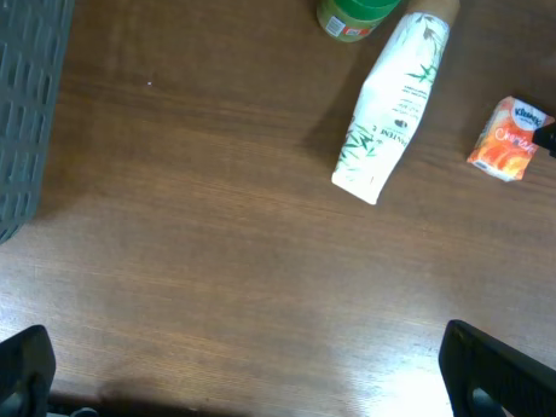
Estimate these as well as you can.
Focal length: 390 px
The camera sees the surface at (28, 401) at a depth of 0.08 metres.
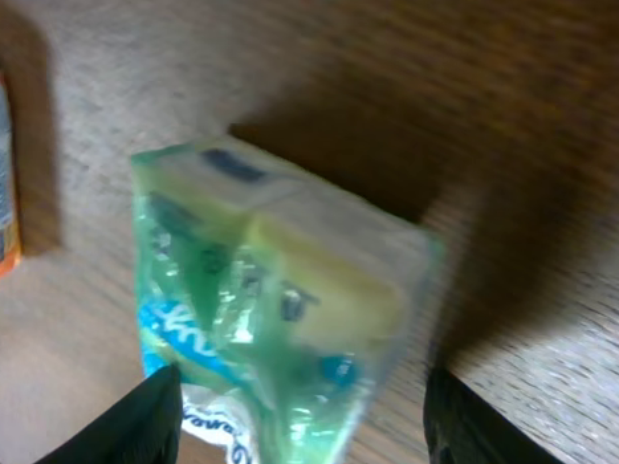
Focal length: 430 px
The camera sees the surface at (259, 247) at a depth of 0.07 metres.
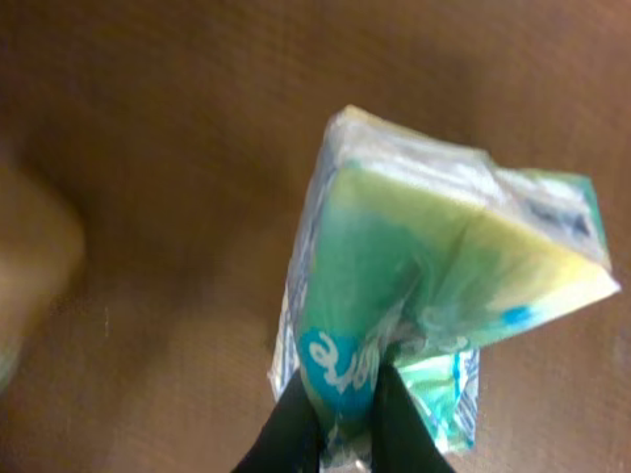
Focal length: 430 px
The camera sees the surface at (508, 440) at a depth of 0.12 metres.
